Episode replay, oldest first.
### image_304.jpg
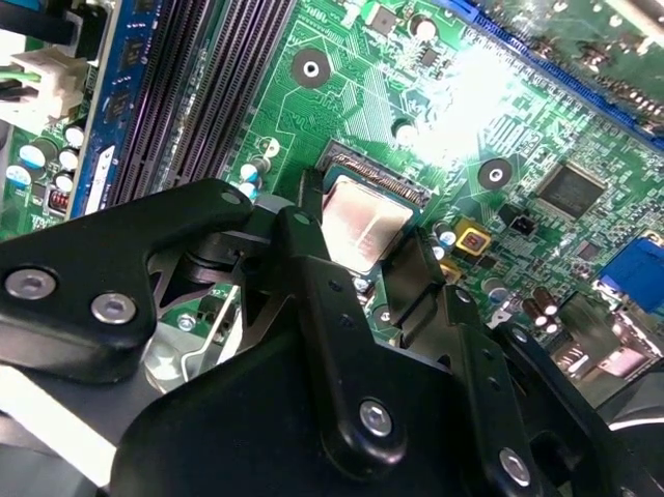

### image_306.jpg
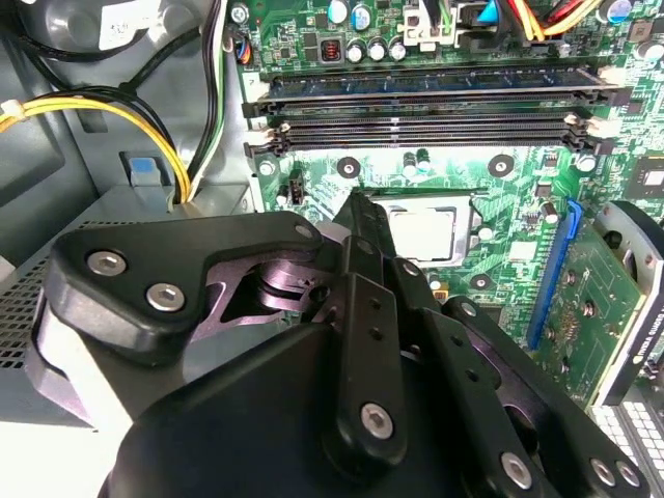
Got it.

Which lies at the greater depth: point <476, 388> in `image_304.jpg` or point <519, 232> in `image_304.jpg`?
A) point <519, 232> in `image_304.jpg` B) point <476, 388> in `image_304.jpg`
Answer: A) point <519, 232> in `image_304.jpg`
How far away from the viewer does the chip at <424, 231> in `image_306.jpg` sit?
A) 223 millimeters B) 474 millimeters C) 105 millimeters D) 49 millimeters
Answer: A) 223 millimeters
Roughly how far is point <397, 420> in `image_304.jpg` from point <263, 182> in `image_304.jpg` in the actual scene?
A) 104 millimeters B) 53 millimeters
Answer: A) 104 millimeters
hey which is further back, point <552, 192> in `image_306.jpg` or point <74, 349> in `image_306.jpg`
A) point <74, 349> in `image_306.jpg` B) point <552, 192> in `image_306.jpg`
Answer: B) point <552, 192> in `image_306.jpg`
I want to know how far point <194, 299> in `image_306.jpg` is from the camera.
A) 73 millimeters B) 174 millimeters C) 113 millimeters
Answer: A) 73 millimeters
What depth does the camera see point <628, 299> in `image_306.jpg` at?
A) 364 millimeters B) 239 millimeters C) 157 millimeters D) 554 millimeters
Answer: C) 157 millimeters
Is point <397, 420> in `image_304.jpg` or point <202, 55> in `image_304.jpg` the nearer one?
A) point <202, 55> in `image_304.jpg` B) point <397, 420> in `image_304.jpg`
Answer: B) point <397, 420> in `image_304.jpg`
